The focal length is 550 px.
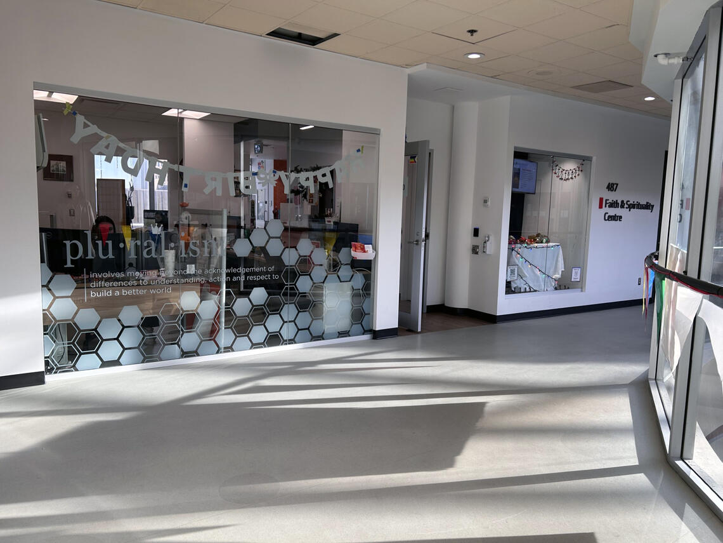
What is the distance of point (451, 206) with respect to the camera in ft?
25.3

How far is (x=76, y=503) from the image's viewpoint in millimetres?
2705

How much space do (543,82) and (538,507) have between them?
5070 millimetres

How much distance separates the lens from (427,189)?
7.27 meters

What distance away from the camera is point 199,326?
507 cm

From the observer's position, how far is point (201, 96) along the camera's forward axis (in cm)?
478

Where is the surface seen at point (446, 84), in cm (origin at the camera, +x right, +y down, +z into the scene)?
(100, -219, 645)

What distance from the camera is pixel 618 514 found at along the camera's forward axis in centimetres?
276

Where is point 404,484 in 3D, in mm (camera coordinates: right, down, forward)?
(237, 1158, 2984)

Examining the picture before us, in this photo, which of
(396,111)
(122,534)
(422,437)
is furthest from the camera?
(396,111)

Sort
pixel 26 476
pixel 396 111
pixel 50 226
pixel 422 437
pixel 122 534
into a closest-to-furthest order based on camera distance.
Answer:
pixel 122 534
pixel 26 476
pixel 422 437
pixel 50 226
pixel 396 111

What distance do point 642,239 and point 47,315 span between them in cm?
852

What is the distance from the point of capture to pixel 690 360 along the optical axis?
316 centimetres

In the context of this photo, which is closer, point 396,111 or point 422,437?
point 422,437

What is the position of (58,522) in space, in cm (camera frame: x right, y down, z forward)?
(-141, 116, 254)

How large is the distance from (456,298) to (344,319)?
2.31 m

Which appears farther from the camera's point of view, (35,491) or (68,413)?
(68,413)

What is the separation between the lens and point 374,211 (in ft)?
19.8

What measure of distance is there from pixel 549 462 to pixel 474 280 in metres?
4.45

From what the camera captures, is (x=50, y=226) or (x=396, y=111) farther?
(x=396, y=111)

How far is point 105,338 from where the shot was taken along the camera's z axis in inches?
180

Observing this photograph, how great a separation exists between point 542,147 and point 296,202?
3869 mm

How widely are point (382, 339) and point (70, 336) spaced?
10.3ft
